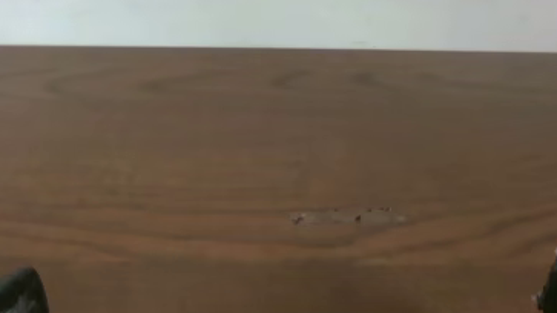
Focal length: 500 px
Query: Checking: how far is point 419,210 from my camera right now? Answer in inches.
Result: 14.3
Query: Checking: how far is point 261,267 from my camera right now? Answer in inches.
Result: 12.5
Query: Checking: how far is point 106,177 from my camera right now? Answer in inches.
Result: 15.4
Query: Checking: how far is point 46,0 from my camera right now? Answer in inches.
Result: 22.4
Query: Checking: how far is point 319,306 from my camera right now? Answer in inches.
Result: 11.6
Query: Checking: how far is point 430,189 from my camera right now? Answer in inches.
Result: 15.1
